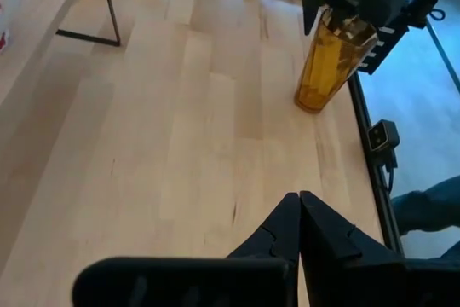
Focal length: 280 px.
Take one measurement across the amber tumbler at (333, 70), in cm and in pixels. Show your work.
True span ~ 17.3 cm
Edge pixels: (318, 112), (353, 17)
Span in the image = sqrt((353 - 318)**2 + (112 - 17)**2) = 101 px
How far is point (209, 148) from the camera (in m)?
0.429
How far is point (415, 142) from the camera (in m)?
1.765
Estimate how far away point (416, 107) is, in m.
1.966
